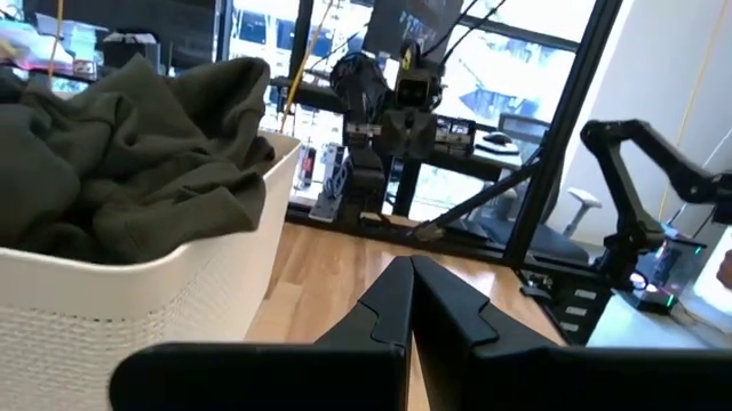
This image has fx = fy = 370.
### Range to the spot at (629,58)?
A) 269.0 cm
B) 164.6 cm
A

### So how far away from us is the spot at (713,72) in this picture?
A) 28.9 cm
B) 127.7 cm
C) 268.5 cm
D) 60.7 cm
C

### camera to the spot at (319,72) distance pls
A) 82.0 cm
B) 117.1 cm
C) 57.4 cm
B

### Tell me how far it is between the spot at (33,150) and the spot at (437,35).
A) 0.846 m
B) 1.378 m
B

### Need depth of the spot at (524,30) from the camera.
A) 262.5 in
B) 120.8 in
B

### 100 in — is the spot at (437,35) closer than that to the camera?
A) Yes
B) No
A

